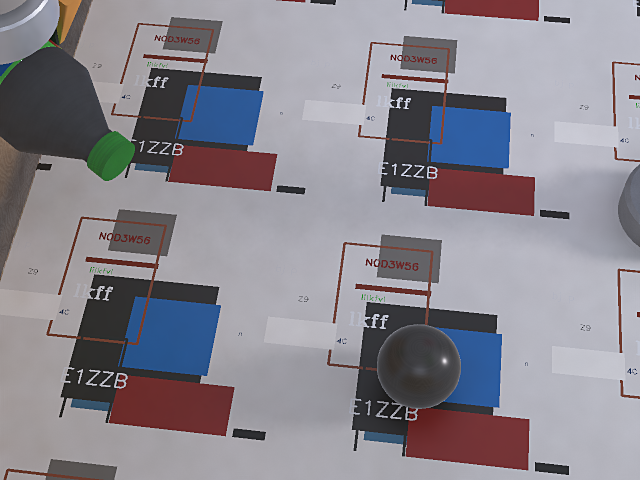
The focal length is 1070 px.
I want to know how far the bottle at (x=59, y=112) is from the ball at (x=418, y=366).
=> 33.1 cm.
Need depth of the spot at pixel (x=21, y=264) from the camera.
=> 94.3 cm.
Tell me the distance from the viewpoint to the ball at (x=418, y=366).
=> 81.4 cm.
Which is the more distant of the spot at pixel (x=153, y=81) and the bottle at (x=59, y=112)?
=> The spot at pixel (x=153, y=81).
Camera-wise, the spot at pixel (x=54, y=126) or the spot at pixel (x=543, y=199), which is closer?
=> The spot at pixel (x=54, y=126).
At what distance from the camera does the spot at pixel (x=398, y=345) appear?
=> 82.5 cm.
